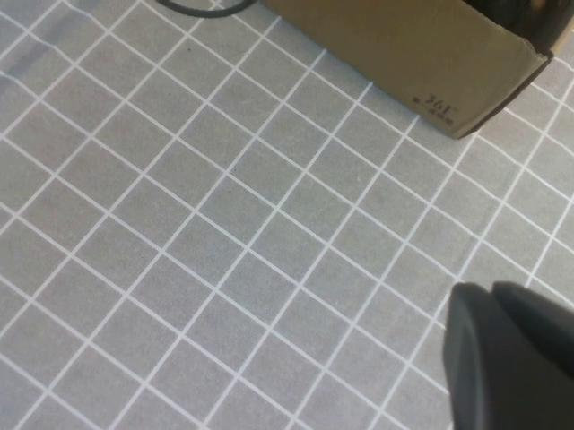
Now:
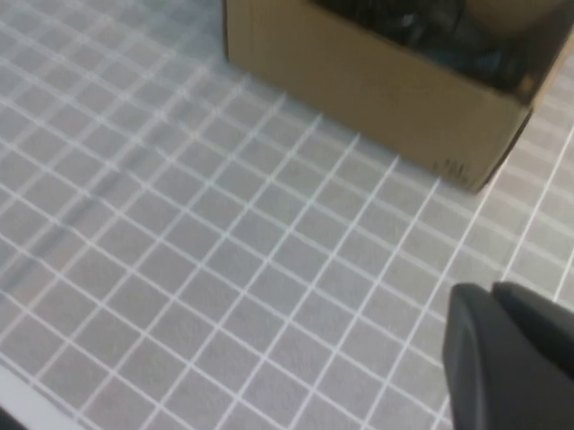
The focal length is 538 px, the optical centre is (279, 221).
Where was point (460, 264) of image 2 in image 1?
[428, 228]
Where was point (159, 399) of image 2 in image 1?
[46, 384]
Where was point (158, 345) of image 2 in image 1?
[48, 314]
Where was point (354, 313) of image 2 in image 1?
[297, 283]
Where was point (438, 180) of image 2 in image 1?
[415, 120]
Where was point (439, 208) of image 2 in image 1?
[412, 155]
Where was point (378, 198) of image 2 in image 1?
[340, 137]
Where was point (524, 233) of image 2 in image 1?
[507, 194]
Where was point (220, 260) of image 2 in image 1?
[135, 207]
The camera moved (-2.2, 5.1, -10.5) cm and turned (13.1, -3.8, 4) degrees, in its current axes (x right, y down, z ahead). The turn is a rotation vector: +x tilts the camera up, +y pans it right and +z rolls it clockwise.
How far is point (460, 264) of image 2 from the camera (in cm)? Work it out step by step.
Match in image 1: (428, 228)
Lens distortion: small
Without the rotation = (428, 228) rotated by (-13.1, 3.8, -4) degrees = (477, 343)
Parallax in y = 343 - 264 = 79 px
Pixels from centre = 343 - 221 = 122 px
Depth = (focal length * move down - pixels from centre * move ahead) / parallax = (538 * 5.1 - 122 * (-10.5)) / 79 = (2743.8 - (-1281)) / 79 = 4024.8 / 79 = 50.9 cm
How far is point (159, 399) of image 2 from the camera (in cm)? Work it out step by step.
Match in image 1: (46, 384)
Lens distortion: small
Without the rotation = (46, 384) rotated by (-13.1, 3.8, -4) degrees = (82, 541)
Parallax in y = 541 - 399 = 142 px
Pixels from centre = 541 - 221 = 320 px
Depth = (focal length * move down - pixels from centre * move ahead) / parallax = (538 * 5.1 - 320 * (-10.5)) / 142 = (2743.8 - (-3360)) / 142 = 6103.8 / 142 = 43.0 cm
